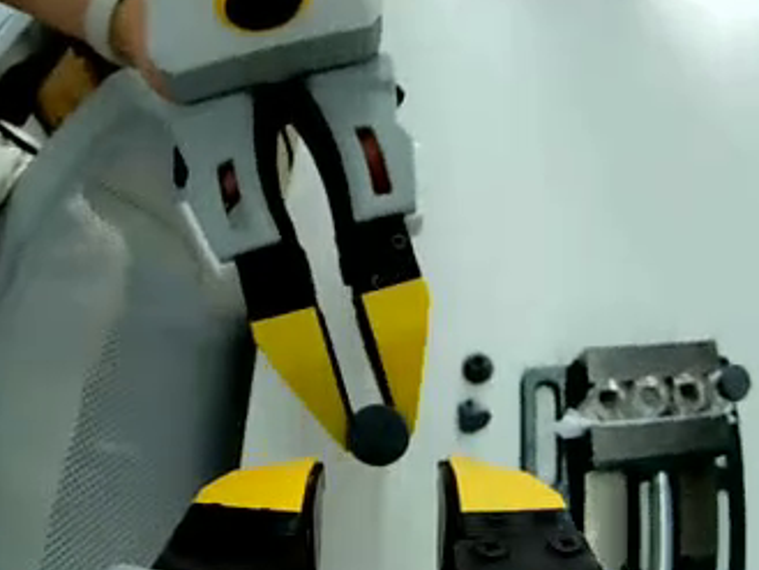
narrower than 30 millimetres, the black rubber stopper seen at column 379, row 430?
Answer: Yes
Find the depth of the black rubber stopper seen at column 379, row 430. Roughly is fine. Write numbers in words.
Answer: One hundred thirty-three millimetres
